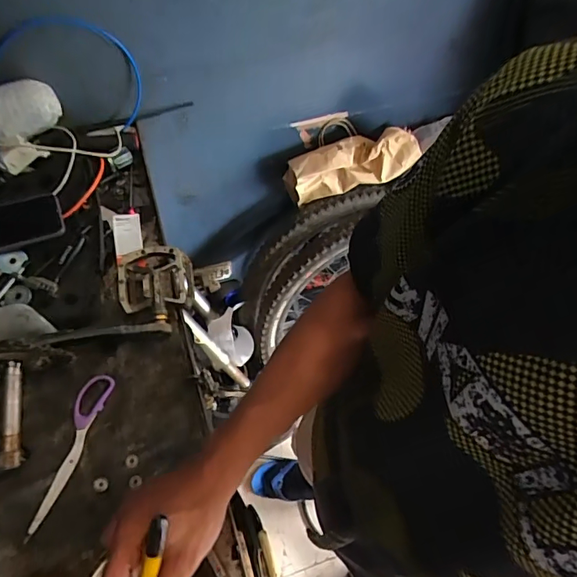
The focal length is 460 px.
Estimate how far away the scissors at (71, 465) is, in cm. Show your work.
Edges: (104, 374), (23, 542)
Real size across the line of sight ~ 22.7 cm
Size in the image = sqrt((104 - 23)**2 + (542 - 374)**2) = 187 px
Depth = focal length * real size / size in the image = 460 * 22.7 / 187 = 55.8 cm
